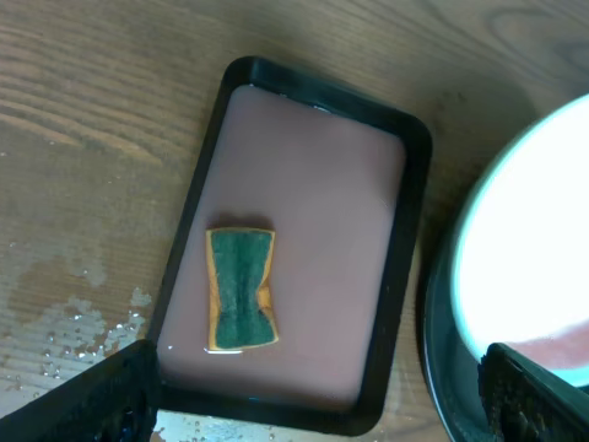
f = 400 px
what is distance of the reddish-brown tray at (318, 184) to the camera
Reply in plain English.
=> The reddish-brown tray at (318, 184) sits 35.4 cm from the camera.
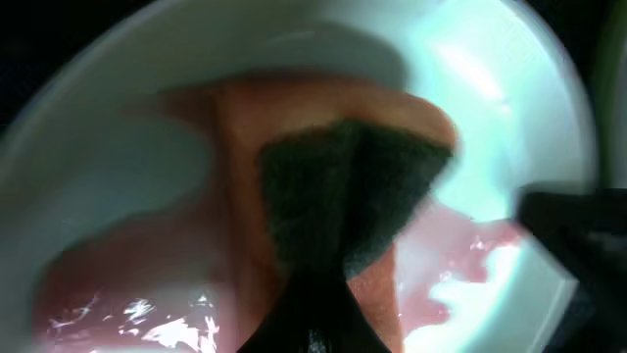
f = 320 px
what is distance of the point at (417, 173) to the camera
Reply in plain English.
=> The point at (417, 173) sits 10.8 cm from the camera.
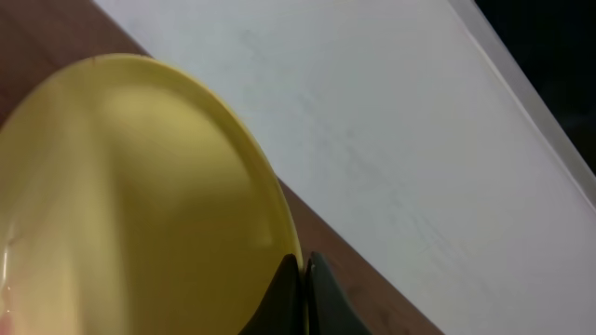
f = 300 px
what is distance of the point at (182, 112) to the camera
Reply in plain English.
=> The point at (182, 112) sits 11.6 cm from the camera.
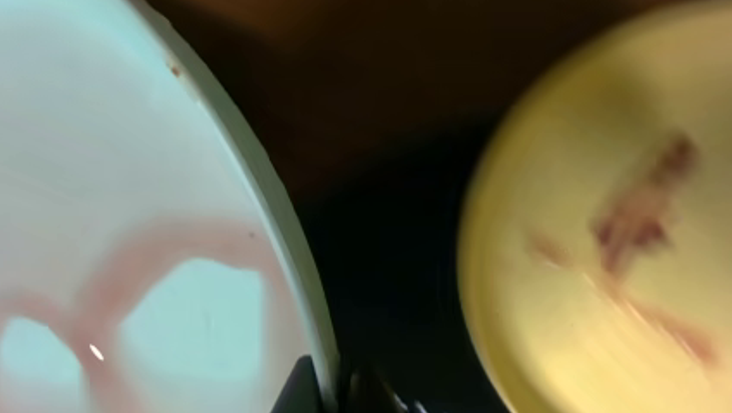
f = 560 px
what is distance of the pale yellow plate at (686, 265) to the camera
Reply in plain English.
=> The pale yellow plate at (686, 265) sits 21.9 cm from the camera.
